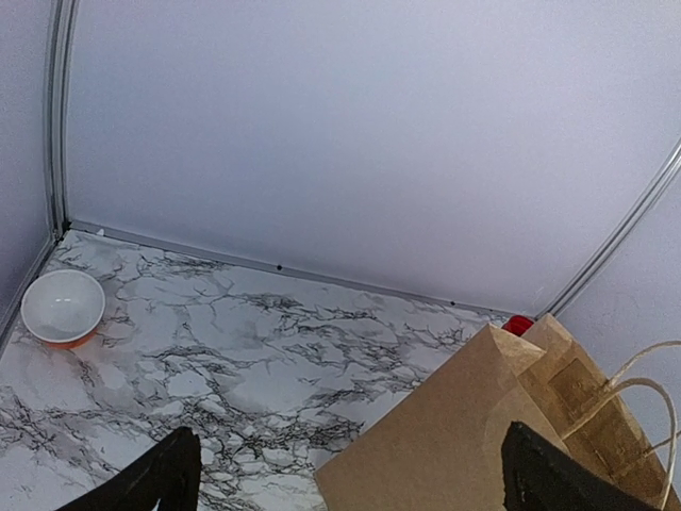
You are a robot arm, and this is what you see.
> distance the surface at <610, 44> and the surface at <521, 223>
41.0 cm.
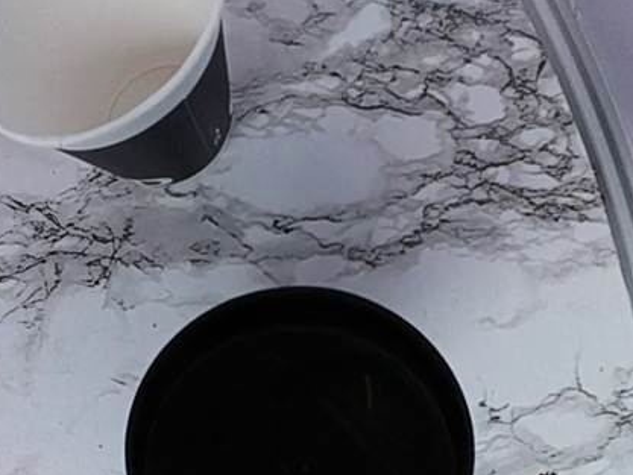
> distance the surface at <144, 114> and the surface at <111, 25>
8.8 cm.
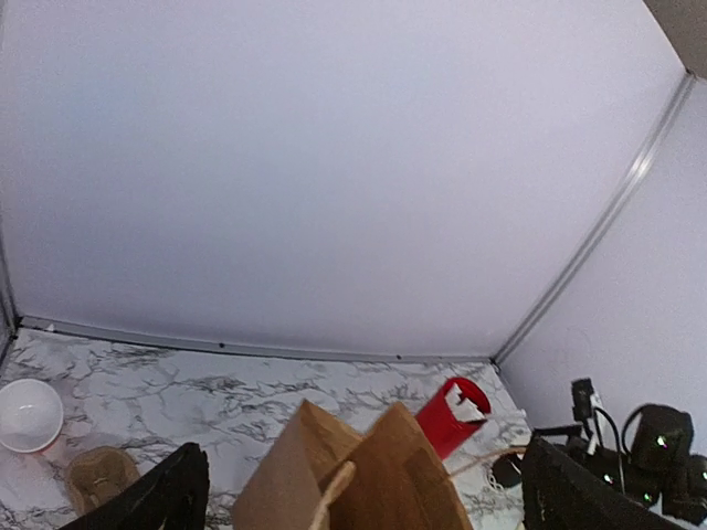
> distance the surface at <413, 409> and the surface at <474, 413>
26.0 cm.
